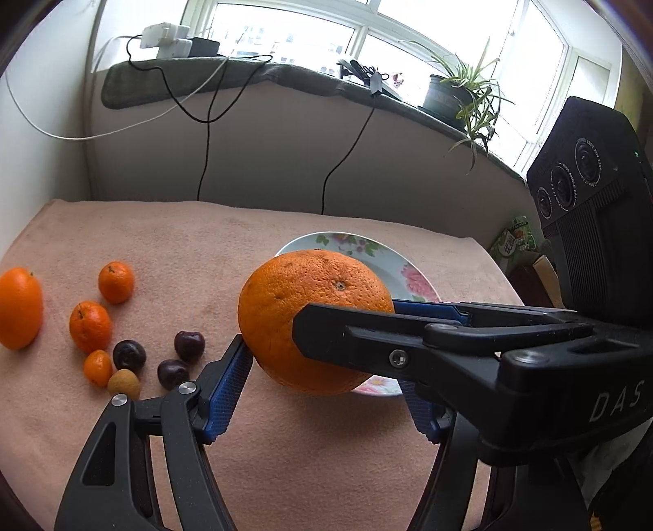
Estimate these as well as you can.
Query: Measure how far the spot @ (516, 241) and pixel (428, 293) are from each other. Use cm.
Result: ~69.1 cm
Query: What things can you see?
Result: There are orange citrus fruits, dark round fruits, a small brown round fruit, a floral plate, a pink cloth, a potted plant, cables and a black gripper.
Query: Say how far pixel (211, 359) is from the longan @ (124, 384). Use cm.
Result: ~7.2 cm
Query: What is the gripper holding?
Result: It is holding a large orange citrus fruit.
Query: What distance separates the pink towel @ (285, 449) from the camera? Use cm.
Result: ~13.6 cm
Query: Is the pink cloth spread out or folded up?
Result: The pink cloth is spread out.
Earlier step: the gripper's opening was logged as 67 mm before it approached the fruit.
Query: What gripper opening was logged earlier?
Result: The logged gripper opening was 67 mm.
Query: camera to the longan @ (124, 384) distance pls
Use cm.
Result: ~11.3 cm
